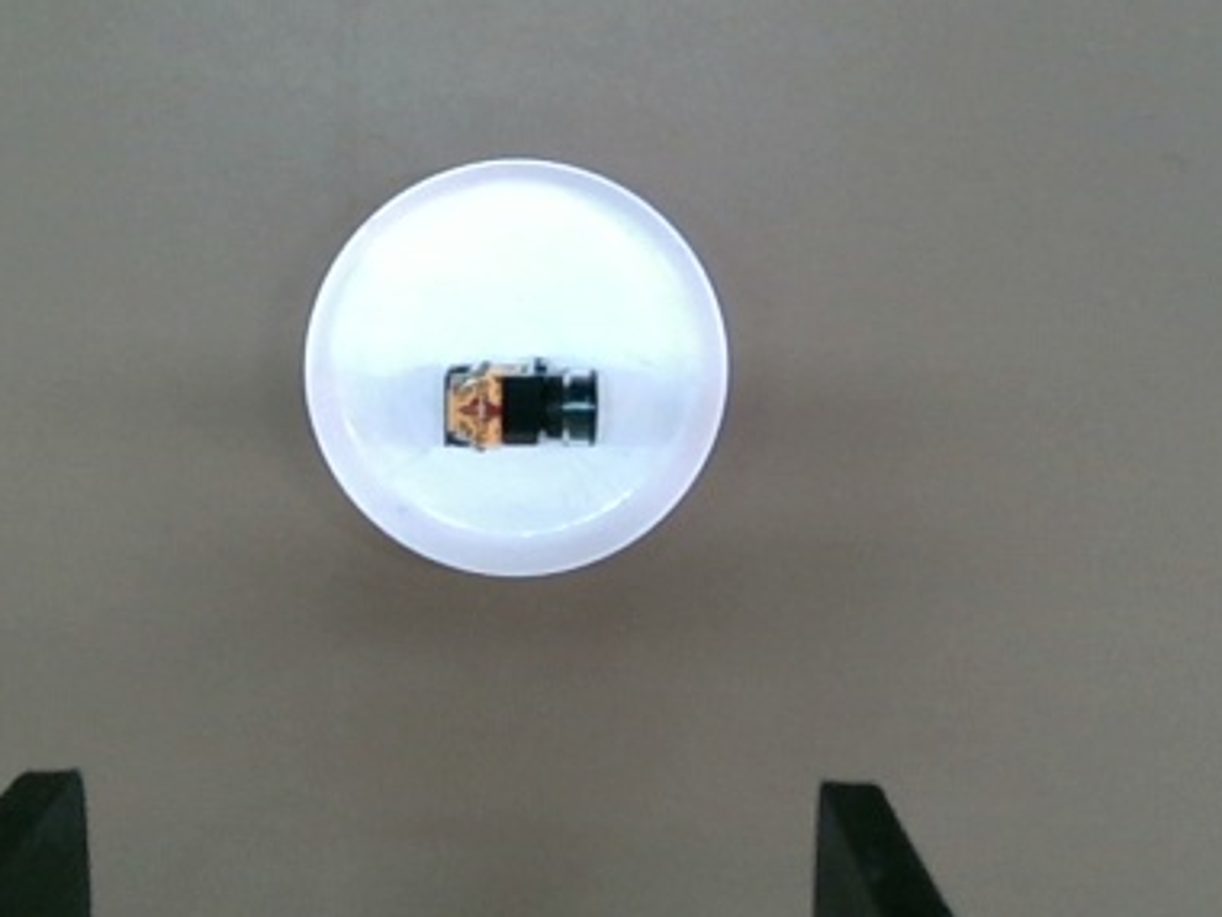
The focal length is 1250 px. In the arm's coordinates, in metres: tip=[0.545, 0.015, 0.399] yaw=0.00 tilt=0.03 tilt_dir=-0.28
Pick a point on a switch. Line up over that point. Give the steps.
Switch: at (516, 407)
Going straight down, the gripper lands at: (484, 391)
Offset right in the picture: about 0.013 m
Offset up in the picture: about -0.007 m
Picture right, in the arm's axes = (cos(yaw), sin(yaw)) = (cos(0.00), sin(0.00)) = (1.000, 0.000)
Picture up, in the arm's axes = (-sin(yaw), cos(yaw)) = (0.000, 1.000)
Move = offset right * picture right + offset up * picture up = 0.013 * (1.000, 0.000) + (-0.007) * (0.000, 1.000) = (0.013, -0.007) m
New position = tip + move = (0.545, 0.015) + (0.013, -0.007) = (0.558, 0.008) m
Distance to move = sqrt(0.013^2 + (-0.007)^2) = 0.015 m
Lined up already (within 0.02 m)? 0.015 < 0.02, so yes
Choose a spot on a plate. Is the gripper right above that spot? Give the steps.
Plate: at (522, 239)
Going straight down, the gripper lands at: (484, 391)
Offset right in the picture: about 0.017 m
Offset up in the picture: about 0.064 m
Picture right, in the arm's axes = (cos(yaw), sin(yaw)) = (cos(0.00), sin(0.00)) = (1.000, 0.000)
Picture up, in the arm's axes = (-sin(yaw), cos(yaw)) = (0.000, 1.000)
Move = offset right * picture right + offset up * picture up = 0.017 * (1.000, 0.000) + 0.064 * (0.000, 1.000) = (0.017, 0.064) m
New position = tip + move = (0.545, 0.015) + (0.017, 0.064) = (0.562, 0.079) m
Distance to move = sqrt(0.017^2 + 0.064^2) = 0.066 m
Lined up (within 0.02 m)? 0.066 >= 0.02, so no
